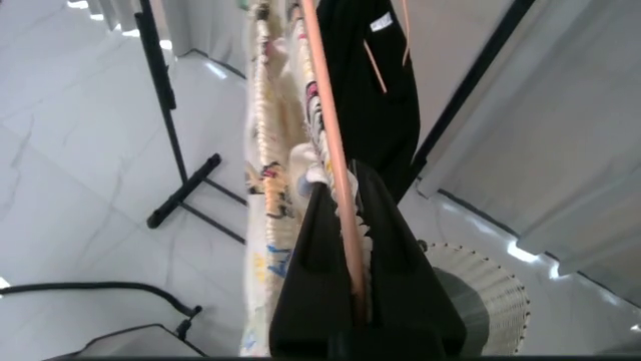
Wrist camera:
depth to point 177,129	1513 millimeters
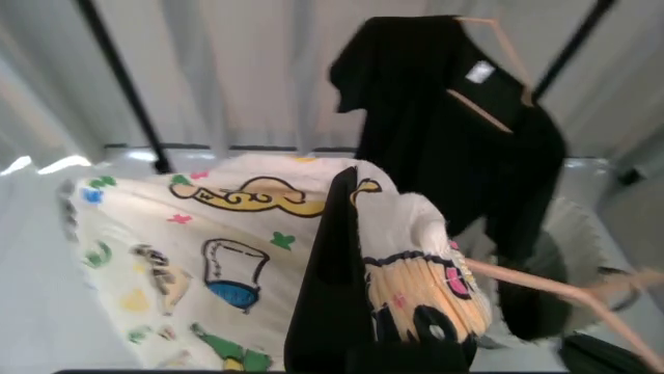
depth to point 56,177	1447 millimeters
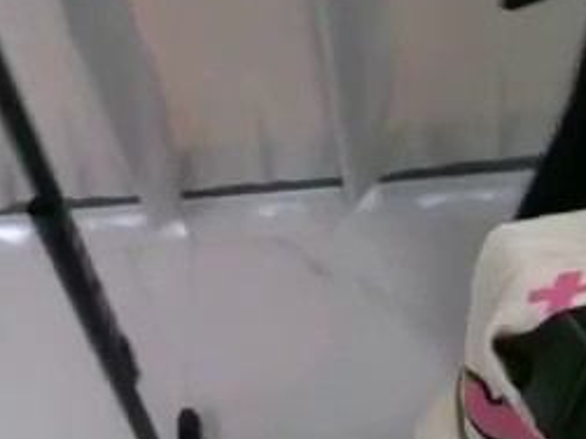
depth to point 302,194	1549 millimeters
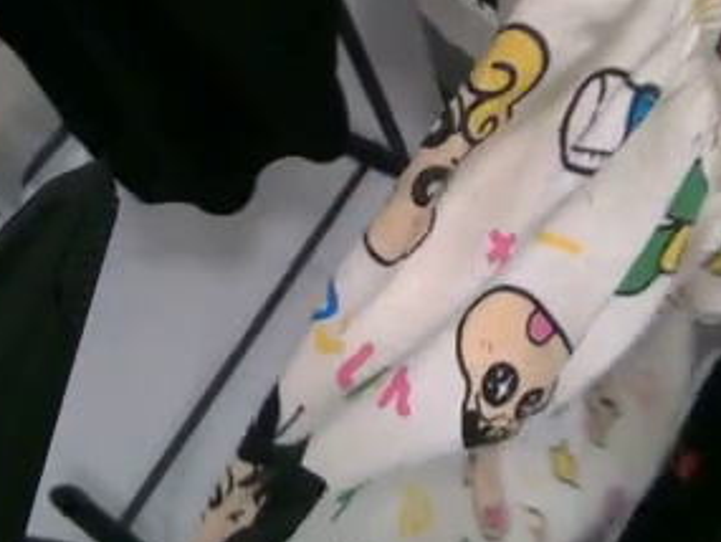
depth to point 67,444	1339 millimeters
